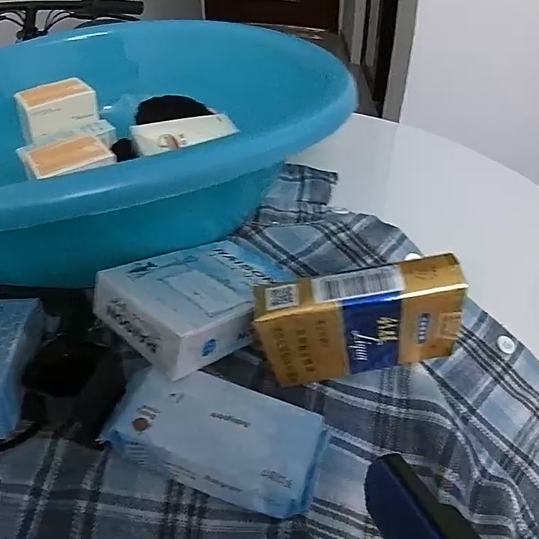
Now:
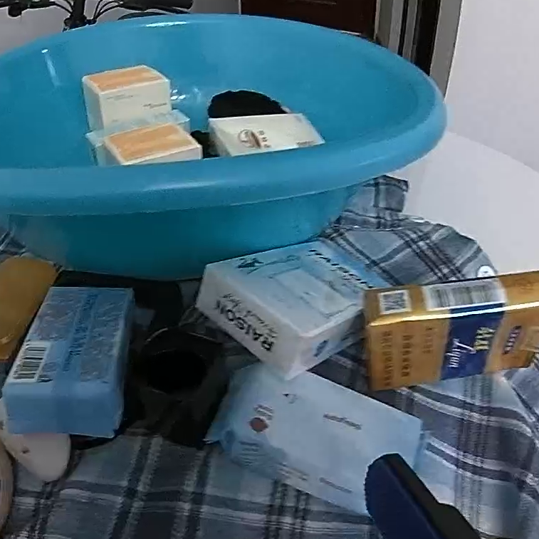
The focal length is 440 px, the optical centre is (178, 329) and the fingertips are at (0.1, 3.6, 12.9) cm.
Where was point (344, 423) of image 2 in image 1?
[231, 422]
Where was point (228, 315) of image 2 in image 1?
[118, 319]
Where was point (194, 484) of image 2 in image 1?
[93, 483]
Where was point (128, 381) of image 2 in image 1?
[25, 386]
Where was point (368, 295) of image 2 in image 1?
[257, 292]
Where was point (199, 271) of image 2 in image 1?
[95, 278]
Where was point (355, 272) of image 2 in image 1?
[261, 268]
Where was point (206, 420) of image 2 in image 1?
[100, 421]
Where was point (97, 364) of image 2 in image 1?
out of view
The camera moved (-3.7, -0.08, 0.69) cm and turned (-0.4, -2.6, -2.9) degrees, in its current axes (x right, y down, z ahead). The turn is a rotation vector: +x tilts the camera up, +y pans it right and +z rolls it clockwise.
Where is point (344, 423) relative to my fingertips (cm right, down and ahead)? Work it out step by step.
In image 1: (231, 422)
Lens distortion: too large to triangulate
Estimated depth ≈ 15.5 cm
Right of the camera ≈ 6.3 cm
Down from the camera ≈ 3.6 cm
From the fingertips = (right, down, depth) - fingertips = (6.3, 3.6, 15.5) - (0.1, 3.6, 12.9) = (6.2, 0.0, 2.6) cm
Would closing now pinch that exact spot? no
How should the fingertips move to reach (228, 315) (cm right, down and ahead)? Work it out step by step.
In image 1: (118, 319)
Lens distortion: small
Without the rotation = (118, 319) rotated by (0.4, 2.6, 2.9) degrees = (139, 313)
Parallax in x = 139 - 228 = -89 px
Pixels from centre = 139 - 178 = -39 px
Depth = (focal length · move right - pixels from centre · move ahead) / parallax = (440 · (-3.7) - (-39) · 0.69) / (-89) = (-1628 - (-26.91)) / (-89) = -1601.09 / (-89) = 18.0 cm
Right of the camera = (x - centre x) · depth / focal length = (228 - 178) · 18.0 / 440 = 2.0 cm
Down from the camera = (y - centre y) · depth / focal length = (315 - 329) · 18.0 / 440 = -0.6 cm
From the fingertips = (right, down, depth) - fingertips = (2.0, -0.6, 18.0) - (0.1, 3.6, 12.9) = (1.9, -4.2, 5.1) cm
Would closing now pinch that exact spot? no
